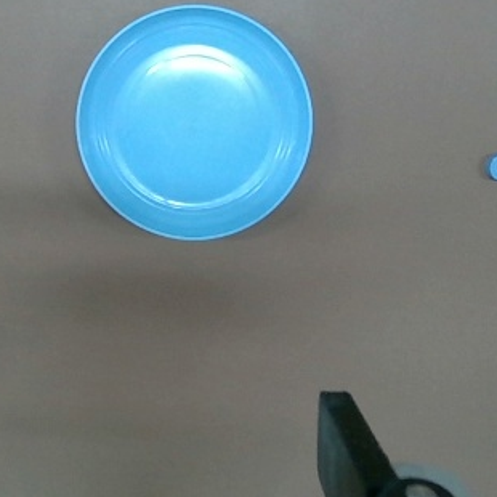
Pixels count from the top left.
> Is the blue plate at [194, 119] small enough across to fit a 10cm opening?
no
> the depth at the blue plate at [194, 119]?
That's 53.9cm.
